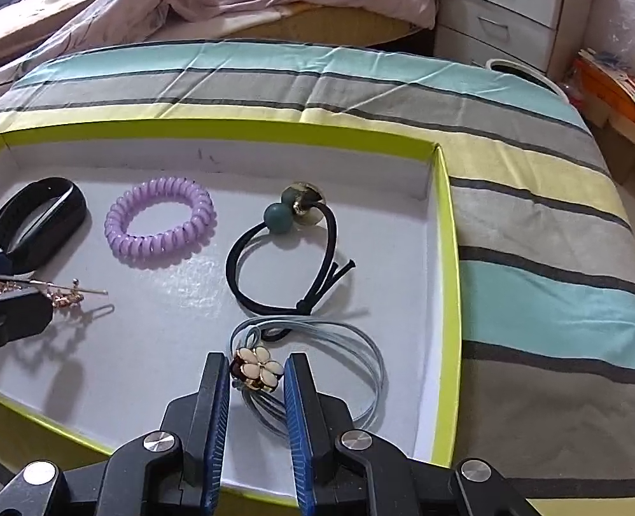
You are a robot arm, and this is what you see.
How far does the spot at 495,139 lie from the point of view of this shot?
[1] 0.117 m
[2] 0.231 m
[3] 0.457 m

[2]

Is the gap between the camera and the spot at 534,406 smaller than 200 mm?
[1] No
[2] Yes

[2]

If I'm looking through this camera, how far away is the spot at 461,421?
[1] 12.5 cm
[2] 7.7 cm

[1]

